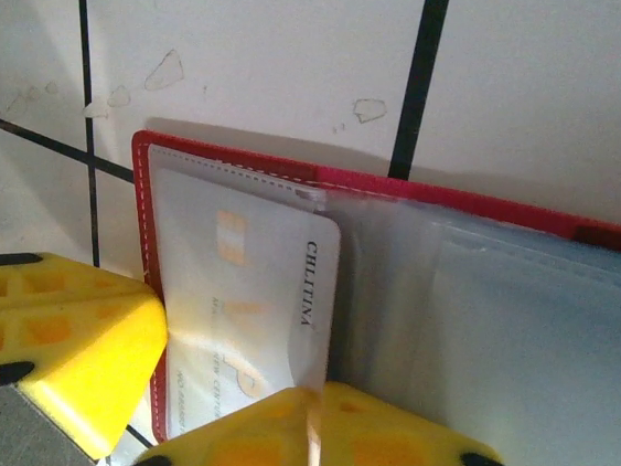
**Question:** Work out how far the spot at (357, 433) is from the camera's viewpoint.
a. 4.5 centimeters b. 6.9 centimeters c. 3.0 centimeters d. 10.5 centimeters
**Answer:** b.

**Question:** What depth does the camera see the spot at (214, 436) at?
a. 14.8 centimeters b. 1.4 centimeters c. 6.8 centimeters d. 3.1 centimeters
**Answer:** c.

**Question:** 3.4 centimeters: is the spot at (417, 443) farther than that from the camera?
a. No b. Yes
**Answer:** b.

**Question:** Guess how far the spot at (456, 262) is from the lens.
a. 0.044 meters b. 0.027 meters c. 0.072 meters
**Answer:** c.

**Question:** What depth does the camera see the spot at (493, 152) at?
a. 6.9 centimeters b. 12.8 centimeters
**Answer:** a.

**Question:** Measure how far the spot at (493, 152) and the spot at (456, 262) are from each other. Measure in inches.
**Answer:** 0.7 inches

